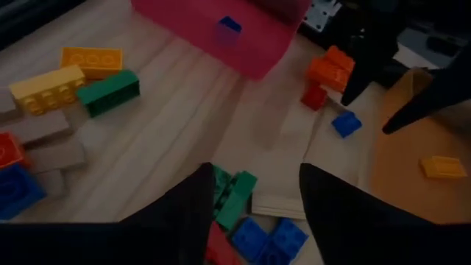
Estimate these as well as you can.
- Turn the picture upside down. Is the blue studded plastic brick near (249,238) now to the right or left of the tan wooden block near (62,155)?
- left
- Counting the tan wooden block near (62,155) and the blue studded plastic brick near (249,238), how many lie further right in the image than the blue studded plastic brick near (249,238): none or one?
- none
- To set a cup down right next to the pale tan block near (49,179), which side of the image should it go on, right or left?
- left
